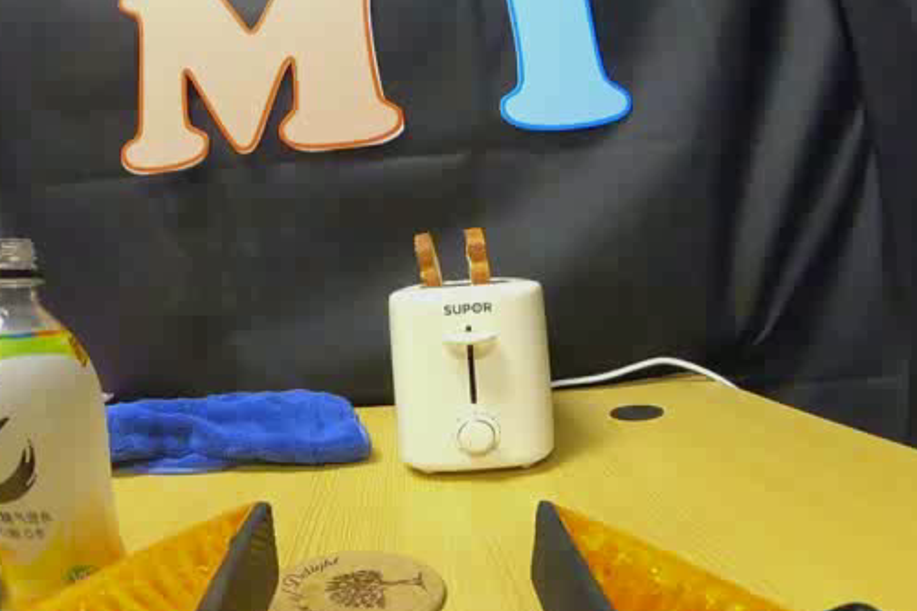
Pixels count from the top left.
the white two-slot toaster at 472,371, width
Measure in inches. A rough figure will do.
5 in
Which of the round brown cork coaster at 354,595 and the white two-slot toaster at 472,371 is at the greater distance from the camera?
the white two-slot toaster
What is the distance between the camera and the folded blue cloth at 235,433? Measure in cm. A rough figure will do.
51 cm
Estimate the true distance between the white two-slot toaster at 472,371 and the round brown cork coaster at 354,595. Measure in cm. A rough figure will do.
23 cm
